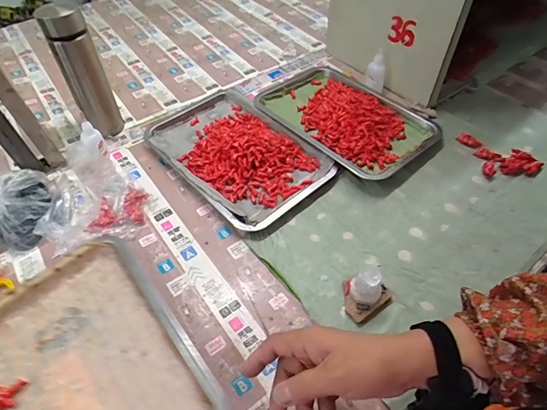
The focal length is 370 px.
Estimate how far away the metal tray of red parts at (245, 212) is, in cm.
63.0
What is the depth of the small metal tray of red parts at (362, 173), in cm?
68.3
